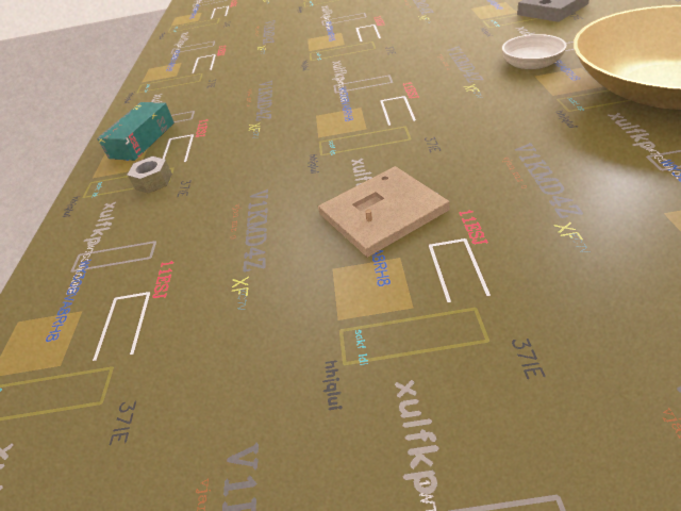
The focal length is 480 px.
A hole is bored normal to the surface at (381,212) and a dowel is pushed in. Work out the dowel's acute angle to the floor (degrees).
90
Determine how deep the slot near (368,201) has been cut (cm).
0.4
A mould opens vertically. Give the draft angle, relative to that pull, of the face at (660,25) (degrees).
39
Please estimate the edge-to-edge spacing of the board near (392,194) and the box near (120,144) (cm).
23.2
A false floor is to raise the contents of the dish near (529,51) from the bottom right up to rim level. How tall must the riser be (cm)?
1.1
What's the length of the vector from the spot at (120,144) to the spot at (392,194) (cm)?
29.0
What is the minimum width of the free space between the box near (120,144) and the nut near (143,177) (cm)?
3.9
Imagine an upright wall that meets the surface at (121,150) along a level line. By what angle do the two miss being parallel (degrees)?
0
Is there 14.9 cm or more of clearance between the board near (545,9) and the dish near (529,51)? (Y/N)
N
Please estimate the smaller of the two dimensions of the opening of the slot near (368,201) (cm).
1.2
